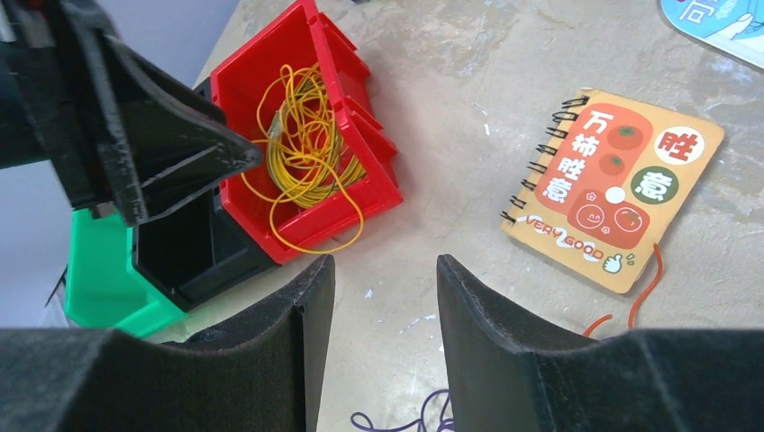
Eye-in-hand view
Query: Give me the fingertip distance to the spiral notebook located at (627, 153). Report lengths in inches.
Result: I estimate 6.5 inches.
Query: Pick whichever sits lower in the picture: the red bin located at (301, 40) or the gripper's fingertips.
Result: In the picture, the gripper's fingertips appear lower than the red bin located at (301, 40).
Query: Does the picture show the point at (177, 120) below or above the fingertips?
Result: The point at (177, 120) appears above the fingertips in the picture.
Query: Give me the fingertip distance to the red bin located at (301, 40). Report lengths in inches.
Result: I estimate 10.2 inches.
